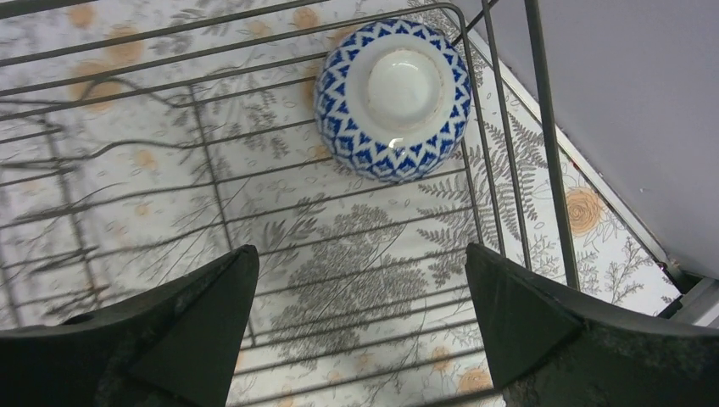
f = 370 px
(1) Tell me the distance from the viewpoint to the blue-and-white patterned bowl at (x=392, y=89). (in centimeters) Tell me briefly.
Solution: Looking through the camera, the blue-and-white patterned bowl at (x=392, y=89) is about 21.6 cm away.
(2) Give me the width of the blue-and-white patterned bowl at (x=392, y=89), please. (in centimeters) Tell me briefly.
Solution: The real-world width of the blue-and-white patterned bowl at (x=392, y=89) is close to 10.3 cm.
